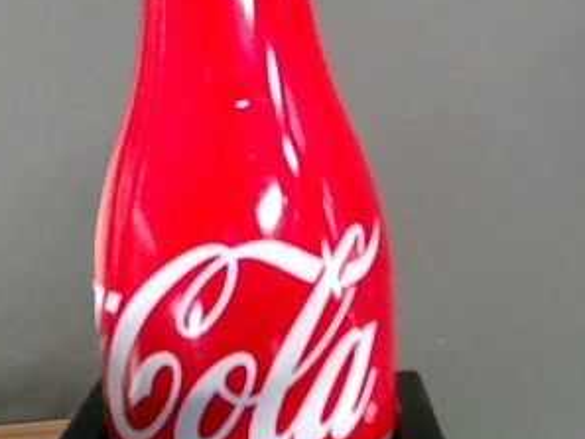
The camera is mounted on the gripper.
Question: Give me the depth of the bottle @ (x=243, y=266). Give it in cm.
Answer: 10.8 centimetres

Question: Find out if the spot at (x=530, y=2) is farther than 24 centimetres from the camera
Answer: yes

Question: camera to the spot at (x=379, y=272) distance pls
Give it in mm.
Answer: 120 millimetres

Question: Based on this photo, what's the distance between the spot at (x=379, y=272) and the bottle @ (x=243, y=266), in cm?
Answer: 2.3 centimetres

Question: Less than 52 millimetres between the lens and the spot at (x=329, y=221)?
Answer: no

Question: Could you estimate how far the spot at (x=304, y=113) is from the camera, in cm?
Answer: 11.4 centimetres

